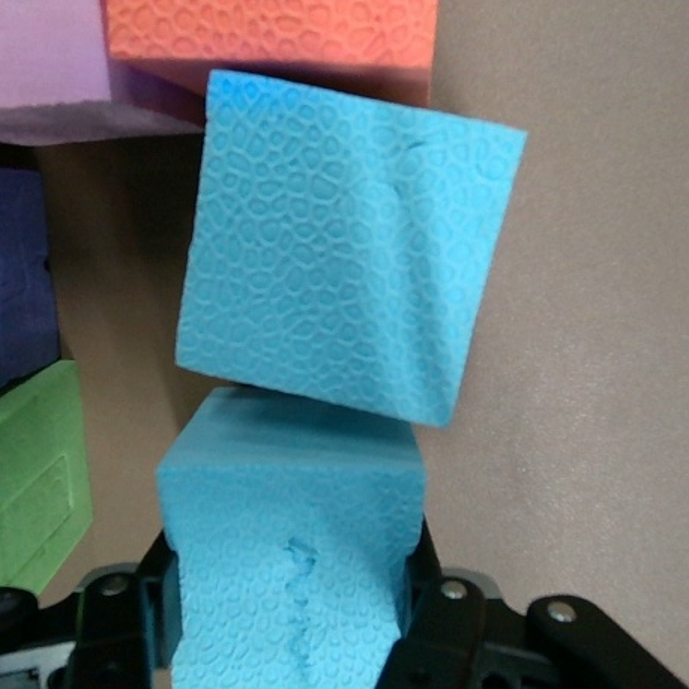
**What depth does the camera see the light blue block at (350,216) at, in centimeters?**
11.0

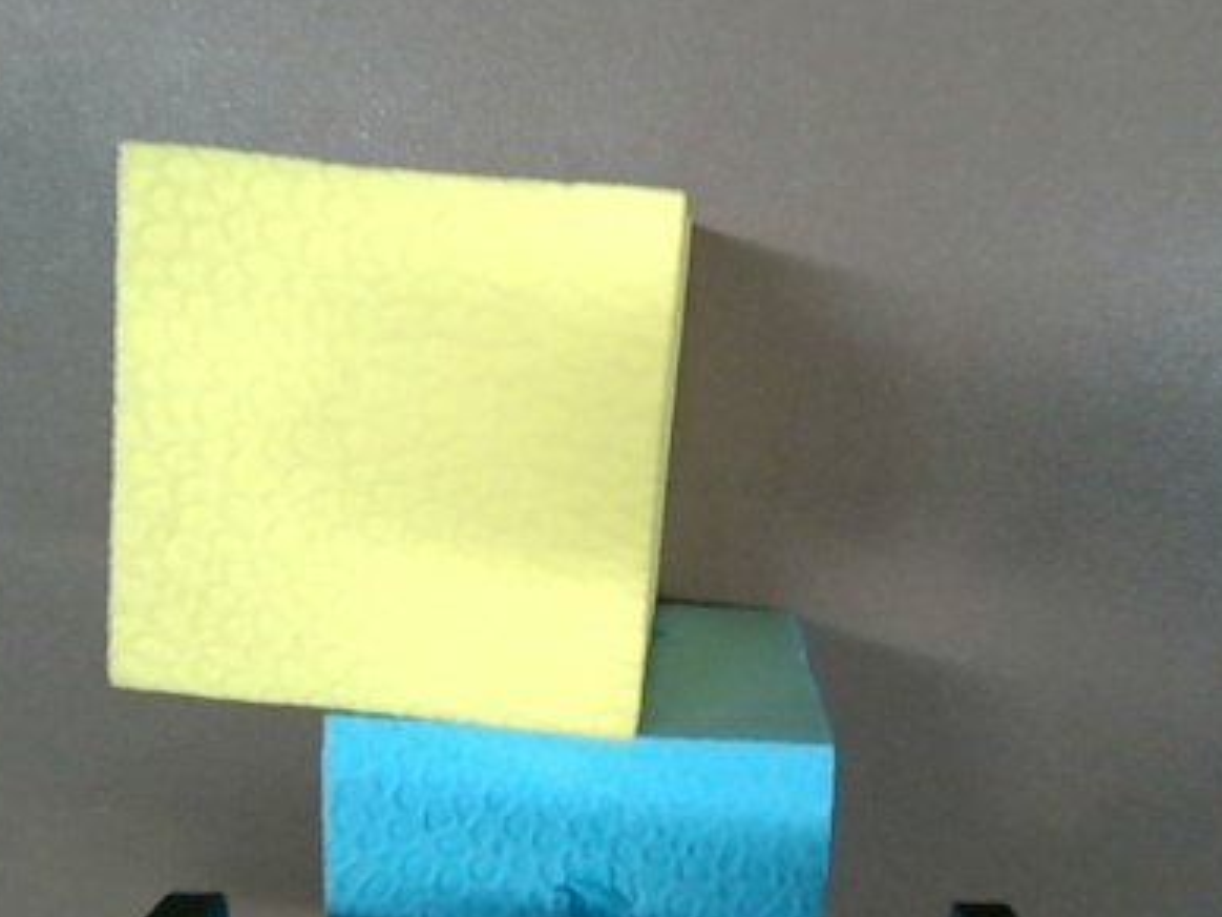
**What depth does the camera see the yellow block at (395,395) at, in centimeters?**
13.0

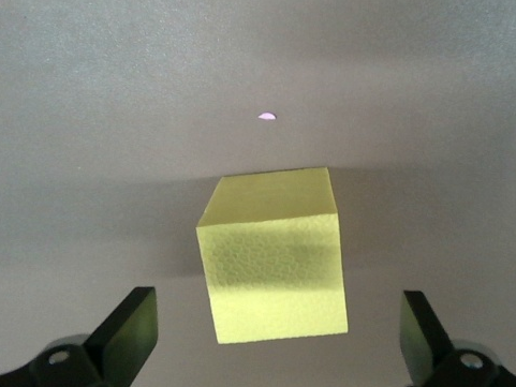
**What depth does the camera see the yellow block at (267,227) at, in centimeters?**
17.5

